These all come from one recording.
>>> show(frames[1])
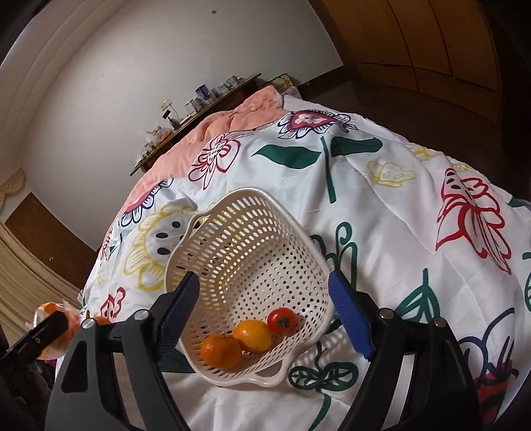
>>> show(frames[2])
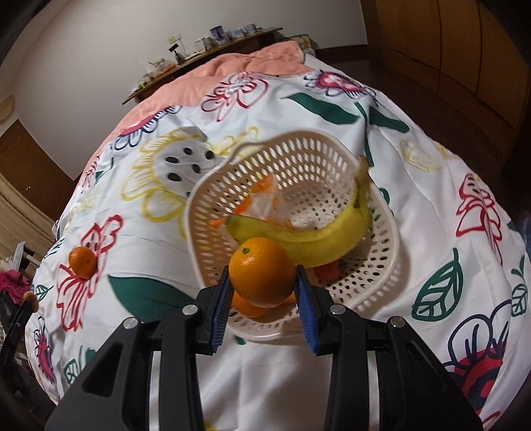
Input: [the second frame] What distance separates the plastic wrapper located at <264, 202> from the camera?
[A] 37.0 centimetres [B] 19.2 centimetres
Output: B
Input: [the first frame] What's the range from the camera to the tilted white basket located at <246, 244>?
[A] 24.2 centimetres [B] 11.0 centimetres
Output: A
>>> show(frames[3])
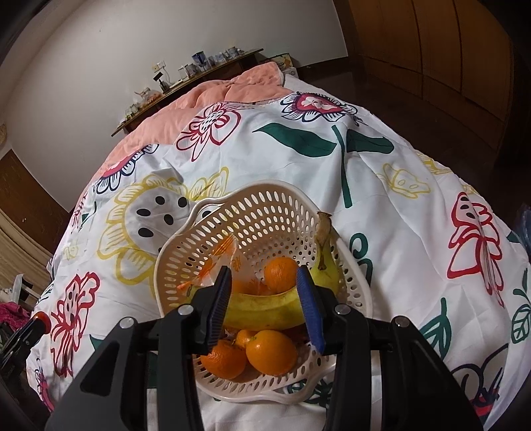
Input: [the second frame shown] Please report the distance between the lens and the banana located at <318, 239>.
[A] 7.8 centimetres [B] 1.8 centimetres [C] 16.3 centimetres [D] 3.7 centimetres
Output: C
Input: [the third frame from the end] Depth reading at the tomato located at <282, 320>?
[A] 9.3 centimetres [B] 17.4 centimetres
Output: B
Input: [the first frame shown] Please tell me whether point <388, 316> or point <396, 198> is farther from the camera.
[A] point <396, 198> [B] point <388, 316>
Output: A
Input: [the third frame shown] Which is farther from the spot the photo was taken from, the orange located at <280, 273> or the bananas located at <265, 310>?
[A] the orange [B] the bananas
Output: A
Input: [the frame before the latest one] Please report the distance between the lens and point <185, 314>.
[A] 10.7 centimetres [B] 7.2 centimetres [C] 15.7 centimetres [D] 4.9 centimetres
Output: B
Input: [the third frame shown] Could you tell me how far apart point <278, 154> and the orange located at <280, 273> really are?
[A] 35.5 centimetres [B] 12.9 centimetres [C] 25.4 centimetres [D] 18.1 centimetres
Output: D
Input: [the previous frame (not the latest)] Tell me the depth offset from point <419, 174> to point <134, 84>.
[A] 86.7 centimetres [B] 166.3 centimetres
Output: B
